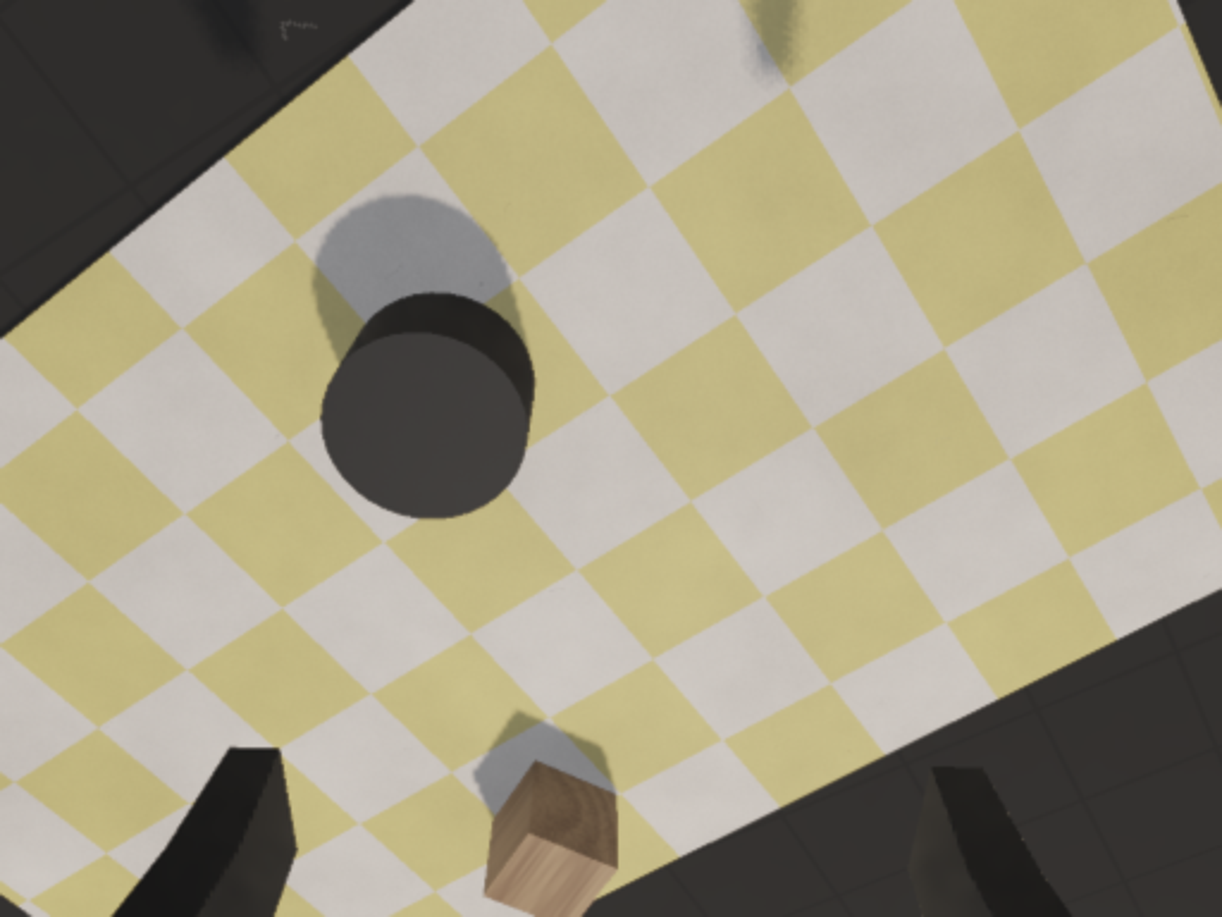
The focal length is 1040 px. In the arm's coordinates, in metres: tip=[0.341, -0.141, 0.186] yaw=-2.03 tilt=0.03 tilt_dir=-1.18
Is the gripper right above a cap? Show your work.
Cap: pixel (430, 407)
Where the gripper would land: (604, 450)
Error right in the picture ≈ -0.036 m
Error up in the picture ≈ 0.021 m
Picture right, in the arm's axes = (cos(yaw), sin(yaw)) = (cos(-2.03), sin(-2.03)) = (-0.443, -0.896)
Picture up, in the arm's axes = (-sin(yaw), cos(yaw)) = (0.896, -0.443)
Move = error right × picture right + error up × picture up = -0.036 × (-0.443, -0.896) + 0.021 × (0.896, -0.443) = (0.035, 0.023) m
Target = tip + move = (0.341, -0.141) + (0.035, 0.023) = (0.376, -0.118) m
Distance to move = √(0.035² + 0.023²) = 0.042 m
Lined up (within 0.02 m)? 0.042 ≥ 0.02, so no
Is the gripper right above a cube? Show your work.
Cube: pixel (552, 844)
Where the gripper would land: (604, 450)
Error right in the picture ≈ -0.011 m
Error up in the picture ≈ -0.100 m
Picture right, in the arm's axes = (cos(yaw), sin(yaw)) = (cos(-2.03), sin(-2.03)) = (-0.443, -0.896)
Picture up, in the arm's axes = (-sin(yaw), cos(yaw)) = (0.896, -0.443)
Move = error right × picture right + error up × picture up = -0.011 × (-0.443, -0.896) + (-0.100) × (0.896, -0.443) = (-0.085, 0.054) m
Target = tip + move = (0.341, -0.141) + (-0.085, 0.054) = (0.256, -0.087) m
Distance to move = √((-0.085)² + 0.054²) = 0.101 m
Lined up (within 0.02 m)? 0.101 ≥ 0.02, so no
